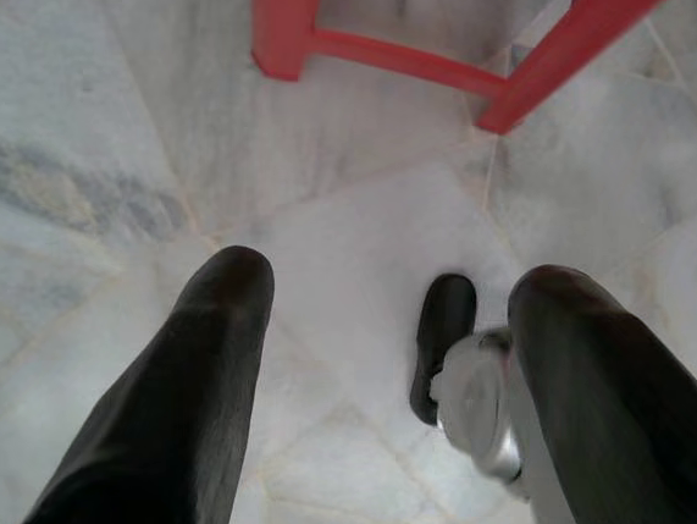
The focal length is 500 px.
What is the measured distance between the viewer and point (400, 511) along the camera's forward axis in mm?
630

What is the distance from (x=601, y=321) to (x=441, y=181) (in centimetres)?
53.5

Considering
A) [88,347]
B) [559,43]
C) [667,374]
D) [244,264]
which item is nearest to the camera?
[667,374]

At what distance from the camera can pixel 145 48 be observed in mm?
544

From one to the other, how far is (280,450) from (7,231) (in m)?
0.397

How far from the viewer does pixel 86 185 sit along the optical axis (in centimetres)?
55.1

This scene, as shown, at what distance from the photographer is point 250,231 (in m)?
0.575

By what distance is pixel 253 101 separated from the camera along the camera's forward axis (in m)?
0.562

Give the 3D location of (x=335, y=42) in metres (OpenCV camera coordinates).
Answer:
(-0.014, -0.220, 0.492)

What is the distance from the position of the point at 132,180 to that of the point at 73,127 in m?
0.082

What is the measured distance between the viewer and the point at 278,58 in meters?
0.523

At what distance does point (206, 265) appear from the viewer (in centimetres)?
9.5

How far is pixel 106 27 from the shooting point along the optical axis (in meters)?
0.537

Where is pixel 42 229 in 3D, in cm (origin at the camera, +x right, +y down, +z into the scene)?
(-34.1, -3.7, 55.0)

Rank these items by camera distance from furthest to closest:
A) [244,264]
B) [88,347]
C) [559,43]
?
[88,347] > [559,43] > [244,264]

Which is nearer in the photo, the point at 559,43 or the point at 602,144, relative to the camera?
the point at 559,43

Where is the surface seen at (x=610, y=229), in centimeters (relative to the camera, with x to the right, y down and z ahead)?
(33.9, -4.3, 62.9)

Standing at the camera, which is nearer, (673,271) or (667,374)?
(667,374)

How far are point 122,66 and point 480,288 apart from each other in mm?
487

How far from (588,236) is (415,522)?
0.431m

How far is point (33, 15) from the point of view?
1.732 ft

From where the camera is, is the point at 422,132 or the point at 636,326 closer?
the point at 636,326

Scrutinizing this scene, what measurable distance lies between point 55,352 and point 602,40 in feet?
2.051
